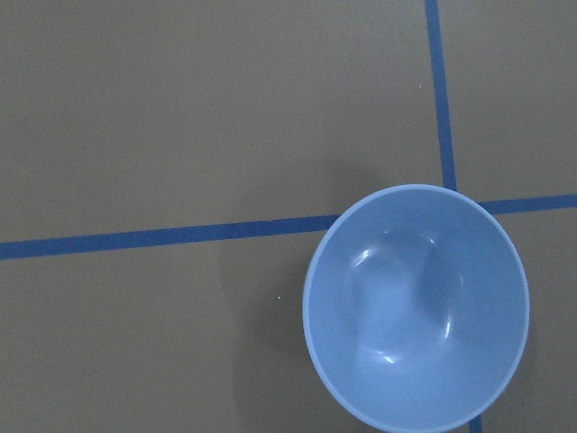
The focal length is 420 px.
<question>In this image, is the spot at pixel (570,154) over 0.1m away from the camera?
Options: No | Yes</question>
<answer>Yes</answer>
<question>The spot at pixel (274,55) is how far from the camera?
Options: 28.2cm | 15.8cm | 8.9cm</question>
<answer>28.2cm</answer>
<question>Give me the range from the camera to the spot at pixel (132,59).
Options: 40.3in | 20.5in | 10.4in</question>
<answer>10.4in</answer>
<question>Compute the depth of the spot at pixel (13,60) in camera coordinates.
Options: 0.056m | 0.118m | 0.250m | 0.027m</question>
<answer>0.250m</answer>
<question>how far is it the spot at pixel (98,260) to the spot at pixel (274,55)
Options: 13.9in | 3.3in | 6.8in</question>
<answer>6.8in</answer>
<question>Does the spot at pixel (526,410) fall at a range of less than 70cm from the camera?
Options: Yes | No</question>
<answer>Yes</answer>
